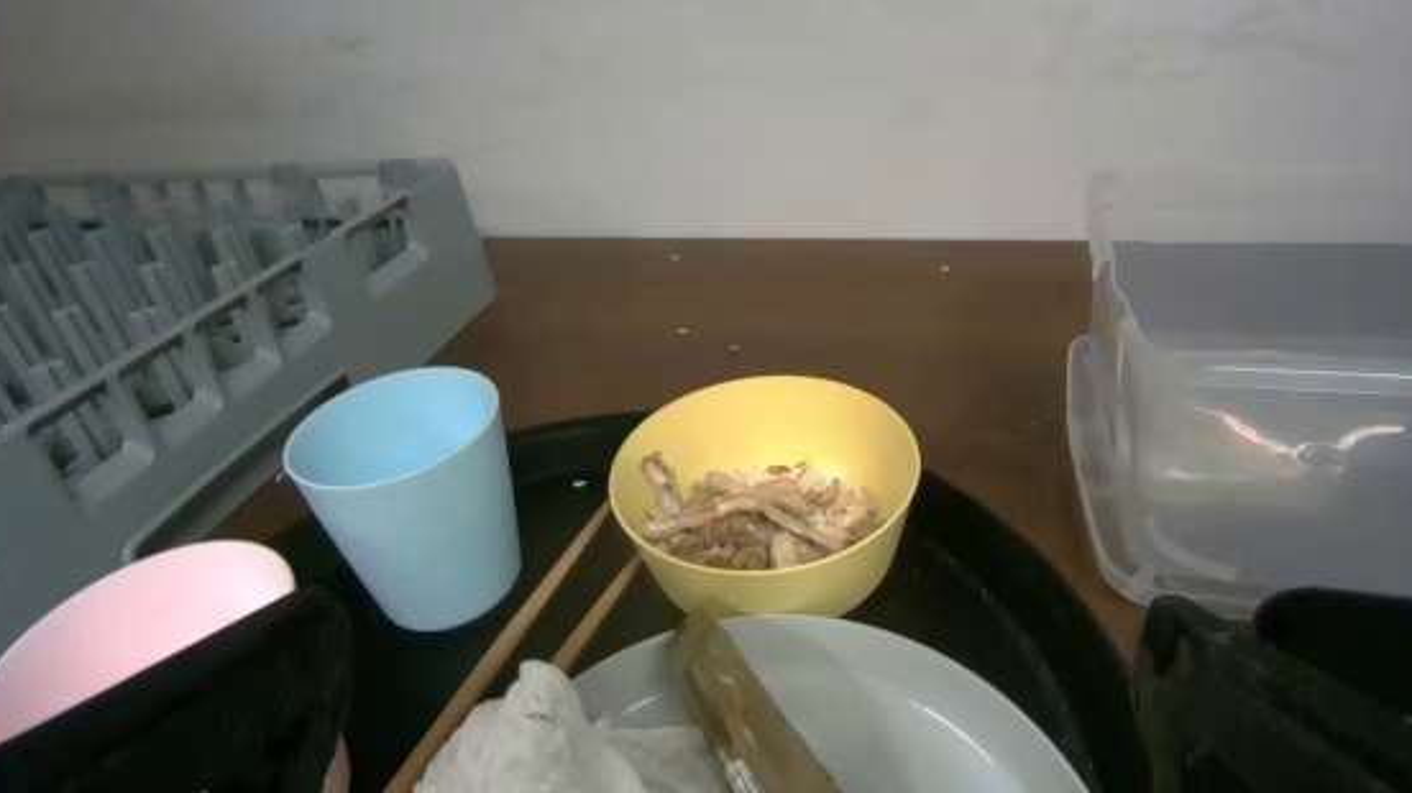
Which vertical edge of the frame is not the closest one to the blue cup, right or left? Right.
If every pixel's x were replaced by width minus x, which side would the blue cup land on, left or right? Right.
